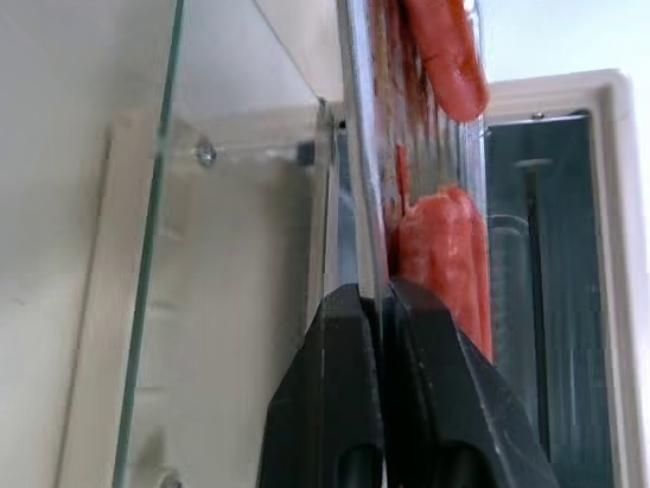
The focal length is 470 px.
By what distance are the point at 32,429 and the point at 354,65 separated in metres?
0.144

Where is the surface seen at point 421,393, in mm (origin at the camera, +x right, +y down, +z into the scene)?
(13, 20, 61)

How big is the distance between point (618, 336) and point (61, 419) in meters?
0.232

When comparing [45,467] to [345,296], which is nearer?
[345,296]

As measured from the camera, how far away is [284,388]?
65mm

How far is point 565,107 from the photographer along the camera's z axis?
0.245m

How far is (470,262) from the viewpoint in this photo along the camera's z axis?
0.109 meters

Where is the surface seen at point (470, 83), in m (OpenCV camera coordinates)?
(0.047, -0.052, 0.151)

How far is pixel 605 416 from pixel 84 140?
25.2cm

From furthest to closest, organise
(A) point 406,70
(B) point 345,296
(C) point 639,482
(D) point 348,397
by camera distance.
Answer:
(C) point 639,482, (A) point 406,70, (B) point 345,296, (D) point 348,397

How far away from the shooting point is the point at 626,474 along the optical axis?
200 millimetres

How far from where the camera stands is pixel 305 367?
0.066 meters

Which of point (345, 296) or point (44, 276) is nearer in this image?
point (345, 296)

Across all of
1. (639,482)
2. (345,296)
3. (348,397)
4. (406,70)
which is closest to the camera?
(348,397)

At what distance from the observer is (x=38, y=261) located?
6.00 inches

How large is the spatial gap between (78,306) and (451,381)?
147mm

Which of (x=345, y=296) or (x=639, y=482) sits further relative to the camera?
(x=639, y=482)

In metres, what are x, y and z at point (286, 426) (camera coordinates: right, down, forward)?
(-0.005, 0.024, 0.060)

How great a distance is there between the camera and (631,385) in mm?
203

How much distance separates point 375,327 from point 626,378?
18.6cm

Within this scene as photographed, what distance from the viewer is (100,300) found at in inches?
6.83

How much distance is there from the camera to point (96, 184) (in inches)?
6.99
